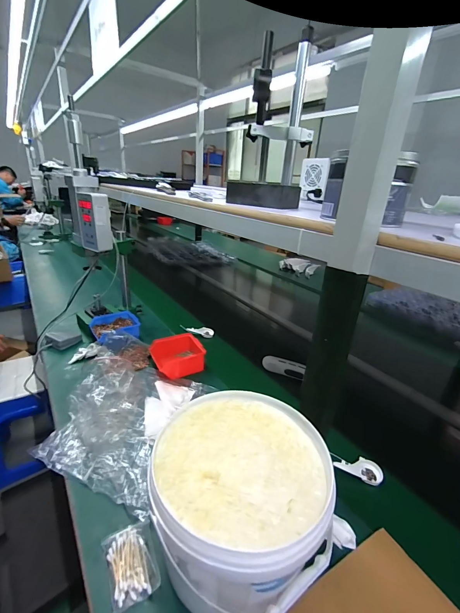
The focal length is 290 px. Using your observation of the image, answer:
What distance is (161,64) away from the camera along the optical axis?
6.939 ft

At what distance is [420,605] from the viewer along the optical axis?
0.387 meters

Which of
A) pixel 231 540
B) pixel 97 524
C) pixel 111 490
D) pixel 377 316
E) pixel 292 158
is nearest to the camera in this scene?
pixel 231 540

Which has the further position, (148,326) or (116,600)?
(148,326)

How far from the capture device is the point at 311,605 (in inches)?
14.95

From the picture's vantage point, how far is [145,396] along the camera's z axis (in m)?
0.712

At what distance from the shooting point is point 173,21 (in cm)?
197.4

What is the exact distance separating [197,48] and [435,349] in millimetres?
2503

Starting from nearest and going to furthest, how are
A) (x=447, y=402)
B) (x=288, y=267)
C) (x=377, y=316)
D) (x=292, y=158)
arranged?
(x=292, y=158), (x=447, y=402), (x=377, y=316), (x=288, y=267)

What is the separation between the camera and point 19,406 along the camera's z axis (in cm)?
113.1

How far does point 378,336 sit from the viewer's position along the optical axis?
4.745ft

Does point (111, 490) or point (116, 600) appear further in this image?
point (111, 490)

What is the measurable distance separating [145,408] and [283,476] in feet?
1.338

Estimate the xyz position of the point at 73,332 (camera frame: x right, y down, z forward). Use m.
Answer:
(-0.559, 0.092, 1.040)

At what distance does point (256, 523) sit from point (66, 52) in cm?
227.0

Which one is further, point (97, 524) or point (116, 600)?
point (97, 524)

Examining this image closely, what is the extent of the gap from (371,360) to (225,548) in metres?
1.411

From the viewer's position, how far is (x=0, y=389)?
1156mm

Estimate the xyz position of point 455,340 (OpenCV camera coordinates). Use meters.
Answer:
(0.860, 0.131, 1.113)

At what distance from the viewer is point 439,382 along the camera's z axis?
121.6 cm

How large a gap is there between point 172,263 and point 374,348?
128.6cm

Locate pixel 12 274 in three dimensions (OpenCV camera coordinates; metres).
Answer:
(-1.341, -0.195, 1.800)

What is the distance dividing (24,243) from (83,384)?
211.7 cm
